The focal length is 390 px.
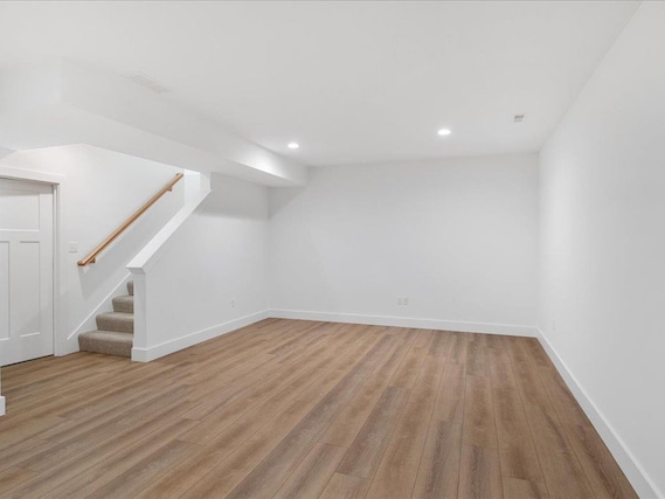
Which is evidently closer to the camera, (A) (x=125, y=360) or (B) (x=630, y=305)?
(B) (x=630, y=305)

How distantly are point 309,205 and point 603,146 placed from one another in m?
4.50

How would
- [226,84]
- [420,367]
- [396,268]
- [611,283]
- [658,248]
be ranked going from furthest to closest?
[396,268] > [420,367] > [226,84] > [611,283] > [658,248]

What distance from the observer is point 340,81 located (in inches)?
119

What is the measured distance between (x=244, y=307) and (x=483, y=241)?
367 centimetres

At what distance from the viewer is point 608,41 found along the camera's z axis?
8.09 ft

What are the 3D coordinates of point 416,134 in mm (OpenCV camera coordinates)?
(960, -1314, 4546)

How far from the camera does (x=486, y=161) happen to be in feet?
18.6

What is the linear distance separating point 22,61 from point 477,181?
5.20 metres

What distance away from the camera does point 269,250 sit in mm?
6779

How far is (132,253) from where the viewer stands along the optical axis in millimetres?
5409

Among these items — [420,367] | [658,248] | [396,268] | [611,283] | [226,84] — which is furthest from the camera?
[396,268]

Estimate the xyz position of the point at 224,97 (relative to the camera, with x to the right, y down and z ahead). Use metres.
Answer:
(-0.93, -1.30, 3.35)

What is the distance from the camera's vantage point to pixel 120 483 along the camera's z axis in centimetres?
204

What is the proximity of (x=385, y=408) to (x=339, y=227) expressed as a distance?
3.71 metres

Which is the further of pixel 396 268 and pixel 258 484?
pixel 396 268

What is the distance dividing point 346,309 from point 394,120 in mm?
3313

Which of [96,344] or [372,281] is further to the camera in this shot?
[372,281]

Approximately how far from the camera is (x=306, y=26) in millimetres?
2268

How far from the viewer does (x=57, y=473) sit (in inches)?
83.6

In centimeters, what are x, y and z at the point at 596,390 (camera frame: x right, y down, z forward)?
(179, 96, 273)

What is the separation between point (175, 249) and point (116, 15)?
287 cm

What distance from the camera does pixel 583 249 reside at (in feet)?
10.0
